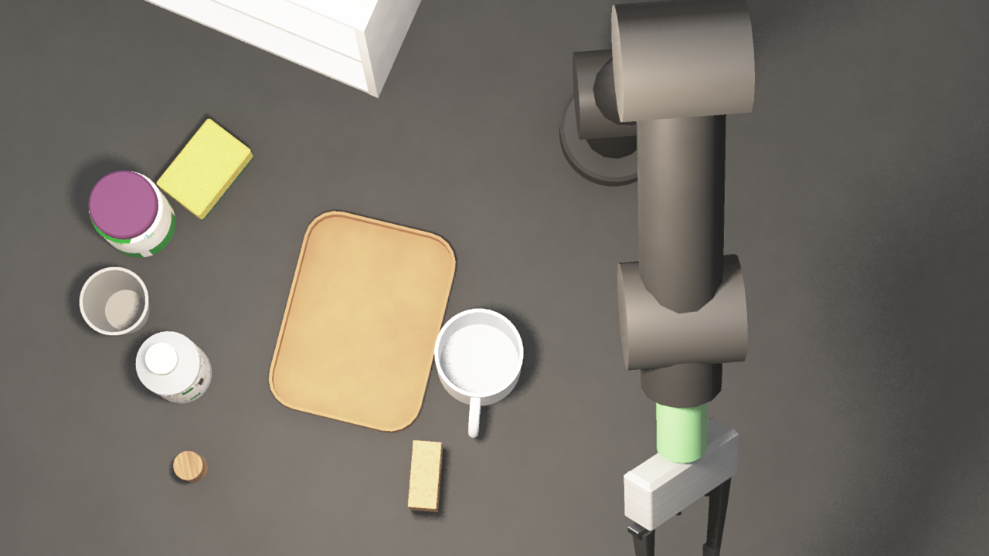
is the camera less than 5.2 meters away from the mug located at (478, 360)
Reply YES or NO. YES
Can you tell if the bottle located at (173, 367) is more than 4 meters away from the camera? Reply YES or NO. NO
How far back from the lens is the jar located at (131, 214)? about 2.17 meters
What's the distance between the jar located at (131, 214) and the cylinder located at (190, 466)? about 0.26 meters
Tell me how far into the scene the cylinder located at (190, 466) sits, measured from the camera. about 2.20 meters
How far does the spot at (377, 95) sit from the mug located at (478, 360)? about 0.29 meters
